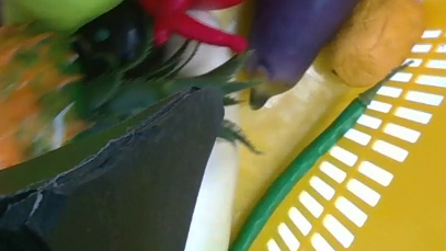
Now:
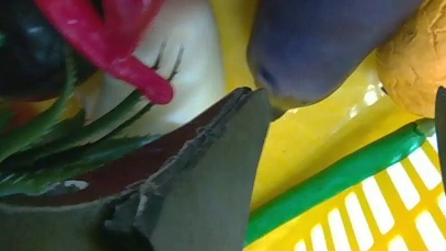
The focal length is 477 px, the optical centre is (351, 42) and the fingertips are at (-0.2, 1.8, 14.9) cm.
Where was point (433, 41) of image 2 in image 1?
[364, 26]
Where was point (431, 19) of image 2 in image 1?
[361, 15]
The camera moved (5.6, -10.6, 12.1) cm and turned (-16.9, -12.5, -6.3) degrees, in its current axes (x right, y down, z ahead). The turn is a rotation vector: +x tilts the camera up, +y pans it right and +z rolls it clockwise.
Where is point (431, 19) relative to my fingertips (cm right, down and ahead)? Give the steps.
Same point in image 1: (361, 15)
Lens distortion: small
Without the rotation = (361, 15) rotated by (16.9, 12.5, 6.3) degrees = (484, -129)
Parallax in y = -129 - 19 = -148 px
Pixels from centre = -129 - 42 = -171 px
Depth = (focal length * move down - pixels from centre * move ahead) / parallax = (477 * (-10.6) - (-171) * 12.1) / (-148) = (-5056.2 - (-2069.1)) / (-148) = -2987.1 / (-148) = 20.2 cm
Right of the camera = (x - centre x) * depth / focal length = (431 - 351) * 20.2 / 477 = 3.4 cm
Down from the camera = (y - centre y) * depth / focal length = (19 - 42) * 20.2 / 477 = -1.0 cm
From the fingertips = (right, down, depth) - fingertips = (3.4, -1.0, 20.2) - (-0.2, 1.8, 14.9) = (3.6, -2.8, 5.3) cm
Between the fingers? no
